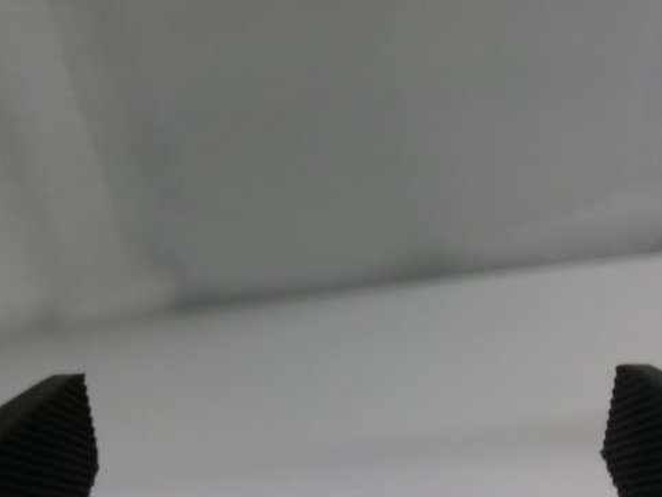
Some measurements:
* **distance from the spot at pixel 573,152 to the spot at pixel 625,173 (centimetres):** 5.1
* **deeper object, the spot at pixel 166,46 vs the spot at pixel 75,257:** spot at pixel 75,257
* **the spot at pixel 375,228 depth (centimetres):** 56.1
